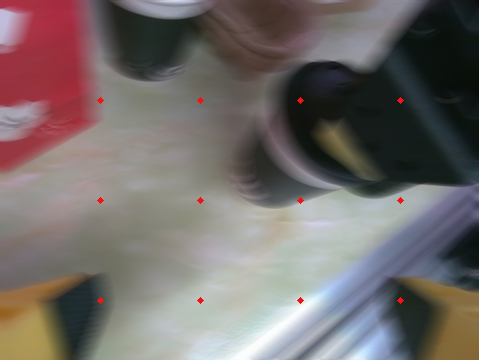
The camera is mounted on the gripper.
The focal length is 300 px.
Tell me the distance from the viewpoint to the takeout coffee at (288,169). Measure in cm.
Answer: 18.8
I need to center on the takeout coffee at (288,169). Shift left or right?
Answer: right
